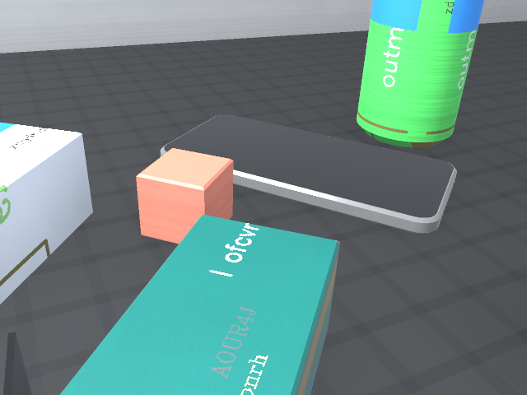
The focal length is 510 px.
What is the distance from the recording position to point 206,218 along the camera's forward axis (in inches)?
6.40

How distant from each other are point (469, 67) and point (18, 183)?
1.440 ft

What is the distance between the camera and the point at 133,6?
0.518 metres

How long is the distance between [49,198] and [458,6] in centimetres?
22.0

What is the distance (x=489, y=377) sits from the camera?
15.6 centimetres

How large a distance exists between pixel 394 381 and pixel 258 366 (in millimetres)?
61

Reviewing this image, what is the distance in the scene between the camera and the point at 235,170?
0.255m

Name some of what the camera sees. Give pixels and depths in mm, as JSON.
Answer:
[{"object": "cube", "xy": [183, 192], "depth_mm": 197}]

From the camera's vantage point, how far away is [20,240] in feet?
0.590

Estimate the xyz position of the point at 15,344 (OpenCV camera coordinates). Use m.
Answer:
(-0.058, 0.034, 0.120)

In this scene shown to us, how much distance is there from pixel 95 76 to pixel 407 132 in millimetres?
253

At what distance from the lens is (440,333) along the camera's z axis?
172mm

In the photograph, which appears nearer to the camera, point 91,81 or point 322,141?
point 322,141

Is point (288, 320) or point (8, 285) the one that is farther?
point (8, 285)

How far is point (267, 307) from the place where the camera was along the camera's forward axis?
0.127 metres

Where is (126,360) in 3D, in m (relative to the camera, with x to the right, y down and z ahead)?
(-0.030, 0.035, 0.110)

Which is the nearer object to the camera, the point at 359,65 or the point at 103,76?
the point at 103,76

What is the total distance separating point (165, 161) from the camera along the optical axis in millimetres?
211
